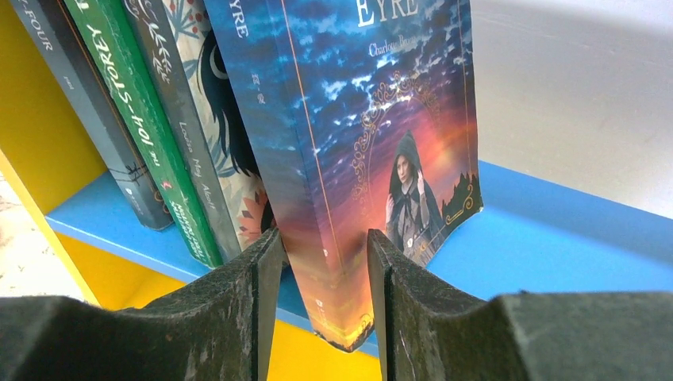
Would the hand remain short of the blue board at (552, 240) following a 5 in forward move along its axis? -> no
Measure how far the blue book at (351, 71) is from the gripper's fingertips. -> About 2.7 in from the blue book at (351, 71).
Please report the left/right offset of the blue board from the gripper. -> Looks like 6.5 in to the right.
